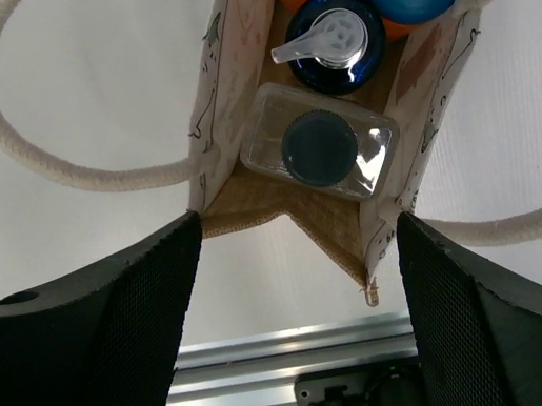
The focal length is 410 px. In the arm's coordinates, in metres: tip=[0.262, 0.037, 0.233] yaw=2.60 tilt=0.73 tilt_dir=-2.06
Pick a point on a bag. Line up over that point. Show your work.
Bag: at (236, 199)
Where the gripper would land: (302, 190)
Error right in the picture ≈ -0.046 m
Error up in the picture ≈ -0.022 m
Picture right, in the arm's axes = (cos(yaw), sin(yaw)) = (cos(2.60), sin(2.60)) = (-0.857, 0.516)
Picture up, in the arm's axes = (-sin(yaw), cos(yaw)) = (-0.516, -0.857)
Move = error right × picture right + error up × picture up = -0.046 × (-0.857, 0.516) + (-0.022) × (-0.516, -0.857) = (0.051, -0.005) m
New position = tip + move = (0.262, 0.037) + (0.051, -0.005) = (0.313, 0.032) m
Distance to move = √(0.051² + (-0.005)²) = 0.051 m
Lined up already (within 0.02 m)? 0.051 ≥ 0.02, so no
